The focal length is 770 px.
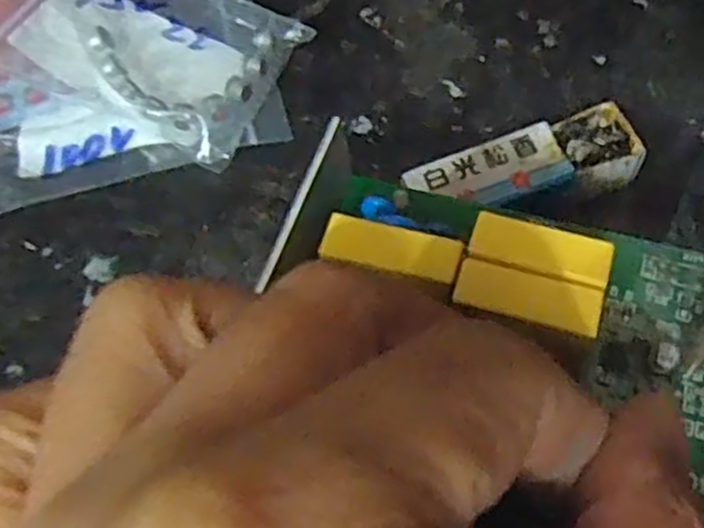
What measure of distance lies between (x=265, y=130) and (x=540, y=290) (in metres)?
0.142

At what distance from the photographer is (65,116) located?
0.262 m

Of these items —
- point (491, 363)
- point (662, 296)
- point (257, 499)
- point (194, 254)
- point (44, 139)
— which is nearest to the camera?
point (257, 499)

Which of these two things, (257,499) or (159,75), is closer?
(257,499)

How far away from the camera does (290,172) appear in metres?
0.248

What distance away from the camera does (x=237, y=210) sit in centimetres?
24.2

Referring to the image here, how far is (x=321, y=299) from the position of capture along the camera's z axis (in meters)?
0.101

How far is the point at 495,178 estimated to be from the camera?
21.6 centimetres

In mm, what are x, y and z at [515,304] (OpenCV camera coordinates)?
(29, 7, 136)

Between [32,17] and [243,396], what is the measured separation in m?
0.217

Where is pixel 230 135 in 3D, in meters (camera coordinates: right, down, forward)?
(-0.038, -0.041, 0.249)

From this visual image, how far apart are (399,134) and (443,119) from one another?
15 millimetres

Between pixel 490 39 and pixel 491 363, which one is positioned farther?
pixel 490 39

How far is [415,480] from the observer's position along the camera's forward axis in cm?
6.8

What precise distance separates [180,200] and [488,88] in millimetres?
107

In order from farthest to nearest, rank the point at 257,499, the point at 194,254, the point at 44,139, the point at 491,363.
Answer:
1. the point at 44,139
2. the point at 194,254
3. the point at 491,363
4. the point at 257,499

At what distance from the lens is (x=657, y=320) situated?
15.2 centimetres

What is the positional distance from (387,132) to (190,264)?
0.075m

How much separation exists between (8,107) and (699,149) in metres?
0.226

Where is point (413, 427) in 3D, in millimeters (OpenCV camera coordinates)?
(6, 15, 72)

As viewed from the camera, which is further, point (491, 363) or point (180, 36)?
point (180, 36)

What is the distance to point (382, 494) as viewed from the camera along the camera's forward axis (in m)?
0.064

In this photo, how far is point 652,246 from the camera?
0.160 m
